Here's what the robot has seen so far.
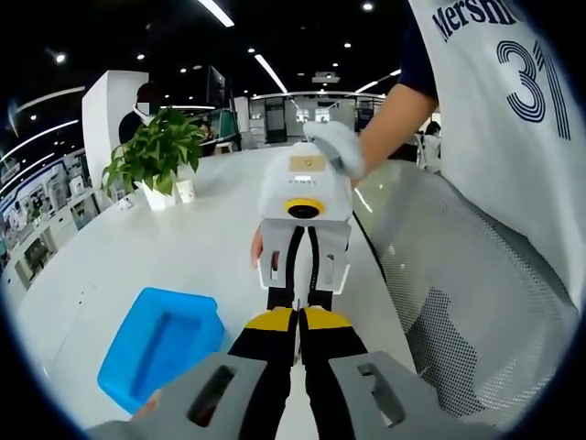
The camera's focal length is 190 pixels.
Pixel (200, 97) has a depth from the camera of 3.9 meters.
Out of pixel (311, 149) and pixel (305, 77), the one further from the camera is pixel (305, 77).
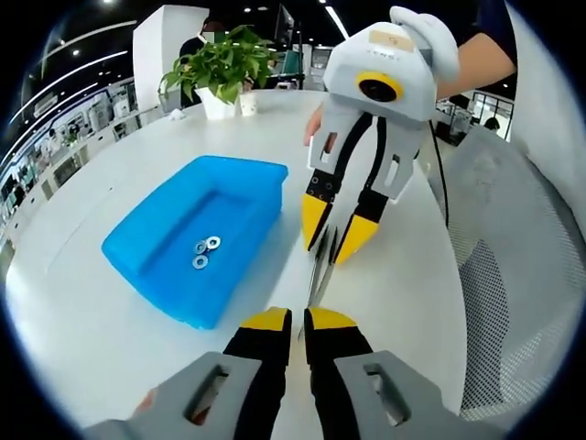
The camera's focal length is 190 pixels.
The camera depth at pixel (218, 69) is 0.4 meters.
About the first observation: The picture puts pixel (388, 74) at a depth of 3.5 meters.
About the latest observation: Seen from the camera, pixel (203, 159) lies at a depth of 0.2 meters.
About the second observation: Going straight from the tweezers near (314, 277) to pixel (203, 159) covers 0.2 meters.
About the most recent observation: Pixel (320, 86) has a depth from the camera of 4.8 meters.
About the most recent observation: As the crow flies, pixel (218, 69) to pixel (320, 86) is 5.8 meters.
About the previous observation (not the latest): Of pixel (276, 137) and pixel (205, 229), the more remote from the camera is pixel (276, 137).
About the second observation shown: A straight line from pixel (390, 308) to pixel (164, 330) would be 0.2 meters long.
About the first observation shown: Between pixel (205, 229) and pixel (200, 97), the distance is 5.3 meters.
